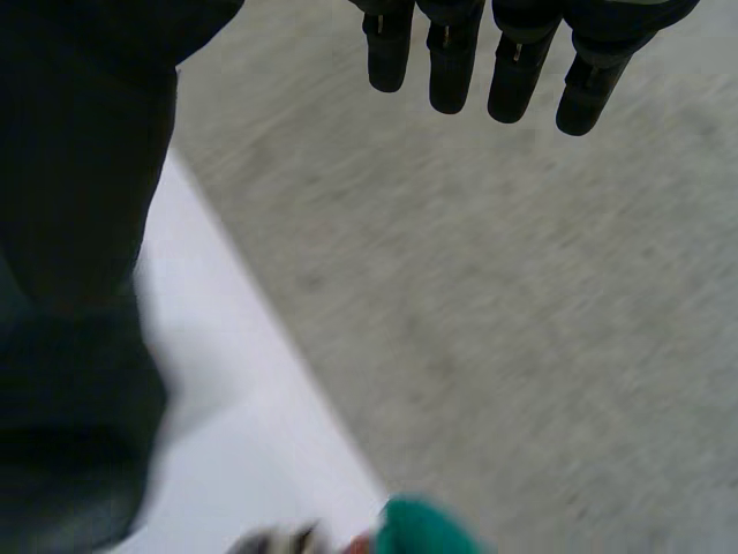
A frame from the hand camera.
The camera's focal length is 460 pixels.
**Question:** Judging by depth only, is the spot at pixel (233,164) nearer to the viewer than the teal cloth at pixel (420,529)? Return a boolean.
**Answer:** False

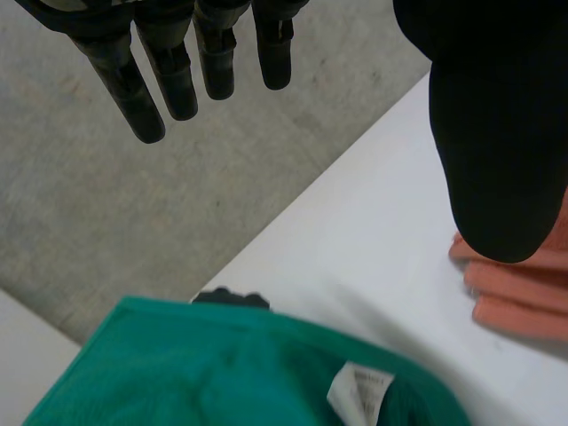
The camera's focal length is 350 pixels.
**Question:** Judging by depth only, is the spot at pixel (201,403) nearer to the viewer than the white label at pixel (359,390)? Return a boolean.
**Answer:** False

